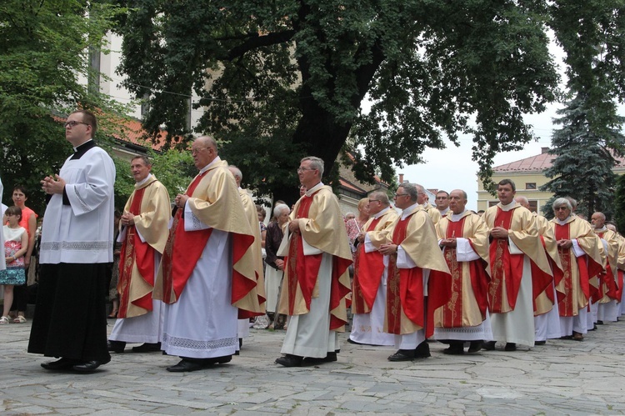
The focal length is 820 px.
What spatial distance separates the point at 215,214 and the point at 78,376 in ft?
5.88

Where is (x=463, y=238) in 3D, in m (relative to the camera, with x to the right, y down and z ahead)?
(1.81, 0.36, 9.80)

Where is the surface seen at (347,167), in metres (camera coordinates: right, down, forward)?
(1.03, -1.22, 24.45)

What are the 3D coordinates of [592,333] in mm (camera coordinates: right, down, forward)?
(4713, 2121, 13773)

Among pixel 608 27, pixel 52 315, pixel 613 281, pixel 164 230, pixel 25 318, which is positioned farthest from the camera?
pixel 608 27

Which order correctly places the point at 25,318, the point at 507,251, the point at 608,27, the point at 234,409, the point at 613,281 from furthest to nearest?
the point at 608,27 > the point at 613,281 > the point at 25,318 > the point at 507,251 > the point at 234,409

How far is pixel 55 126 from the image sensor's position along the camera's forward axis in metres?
14.8

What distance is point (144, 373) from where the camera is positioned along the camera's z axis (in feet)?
22.9

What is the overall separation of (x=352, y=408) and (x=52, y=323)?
8.84 ft

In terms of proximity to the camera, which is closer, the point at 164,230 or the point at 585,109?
the point at 164,230

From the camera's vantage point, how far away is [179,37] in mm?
18047

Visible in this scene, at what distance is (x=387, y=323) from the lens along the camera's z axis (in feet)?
29.0

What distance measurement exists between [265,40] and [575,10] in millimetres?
7614

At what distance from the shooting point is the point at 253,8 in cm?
1752

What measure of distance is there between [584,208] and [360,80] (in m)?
24.5

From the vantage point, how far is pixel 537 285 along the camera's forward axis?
10648 millimetres

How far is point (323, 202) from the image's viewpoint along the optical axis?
8.09 metres

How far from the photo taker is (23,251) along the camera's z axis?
12.1 m

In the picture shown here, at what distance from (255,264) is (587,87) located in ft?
47.6

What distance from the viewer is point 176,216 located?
7.67 meters

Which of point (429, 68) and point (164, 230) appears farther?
point (429, 68)

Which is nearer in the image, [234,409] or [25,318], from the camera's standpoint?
[234,409]

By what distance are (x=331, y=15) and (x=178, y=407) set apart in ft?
42.6
